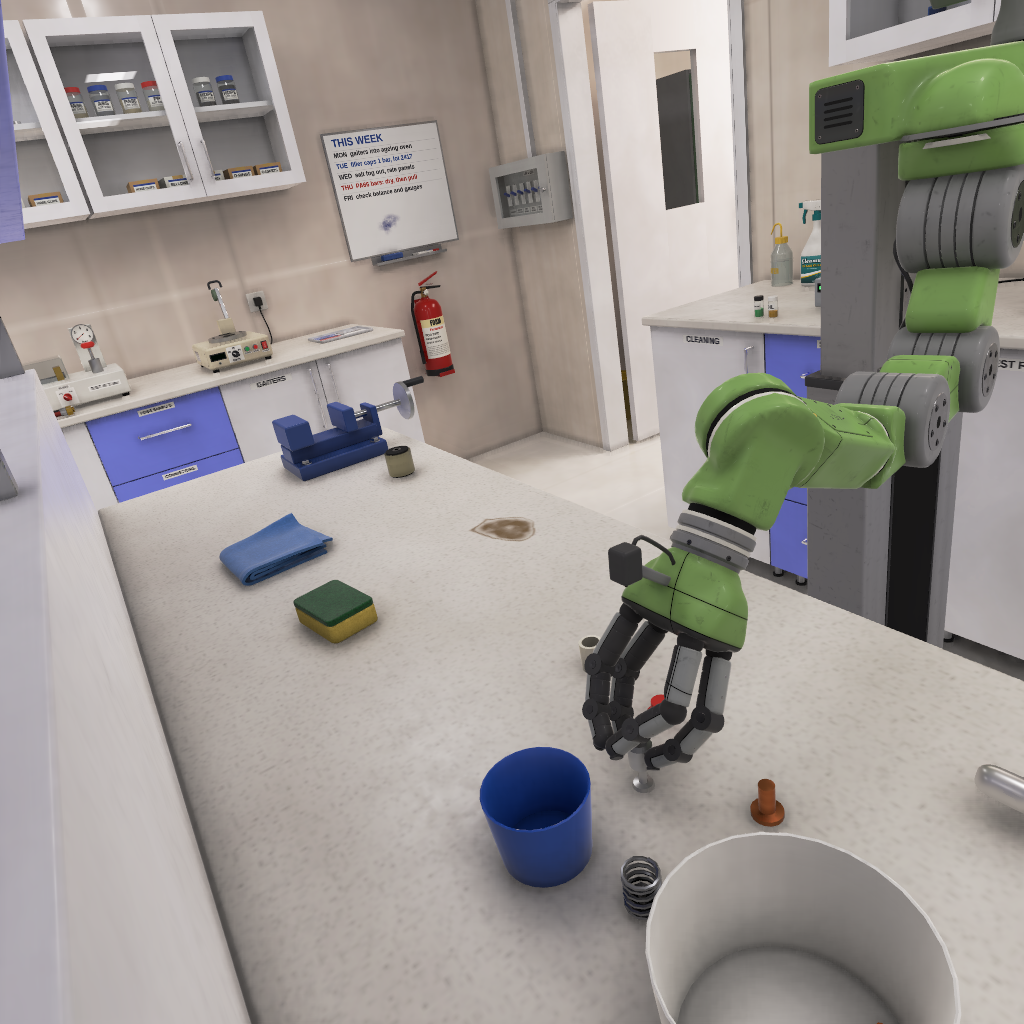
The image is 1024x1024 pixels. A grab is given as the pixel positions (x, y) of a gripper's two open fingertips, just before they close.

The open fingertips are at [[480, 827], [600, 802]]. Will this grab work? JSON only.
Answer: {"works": true}

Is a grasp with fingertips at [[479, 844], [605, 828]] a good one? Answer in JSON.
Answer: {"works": true}

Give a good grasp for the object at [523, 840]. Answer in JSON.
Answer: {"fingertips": [[480, 831], [601, 804]]}

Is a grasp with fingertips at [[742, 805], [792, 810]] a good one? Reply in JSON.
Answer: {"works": true}

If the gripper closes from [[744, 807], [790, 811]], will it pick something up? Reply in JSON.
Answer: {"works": true}

